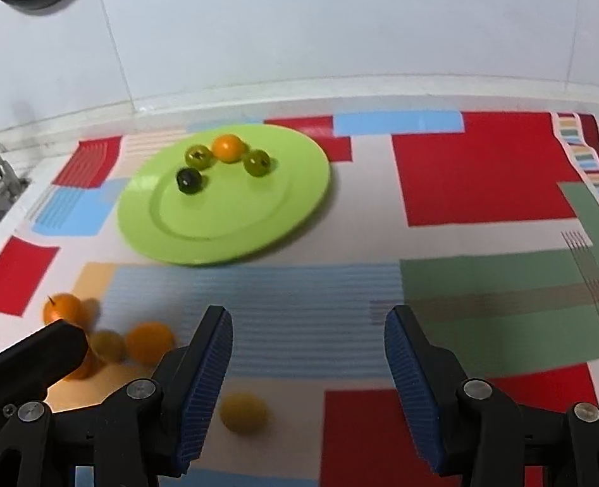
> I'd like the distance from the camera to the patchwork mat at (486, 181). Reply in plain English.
36.0 centimetres from the camera.
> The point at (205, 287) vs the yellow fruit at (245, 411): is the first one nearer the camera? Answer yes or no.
no
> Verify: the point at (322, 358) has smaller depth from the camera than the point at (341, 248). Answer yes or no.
yes
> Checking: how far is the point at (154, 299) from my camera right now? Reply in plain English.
About 30.7 centimetres.
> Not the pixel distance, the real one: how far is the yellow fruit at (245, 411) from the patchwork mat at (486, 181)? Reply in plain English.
It comes to 31.0 centimetres.
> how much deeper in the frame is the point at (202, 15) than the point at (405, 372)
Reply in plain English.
Roughly 28.9 centimetres.
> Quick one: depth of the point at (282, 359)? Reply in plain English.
Close to 25.9 centimetres.
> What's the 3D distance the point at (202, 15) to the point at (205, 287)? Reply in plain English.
Just about 31.1 centimetres.
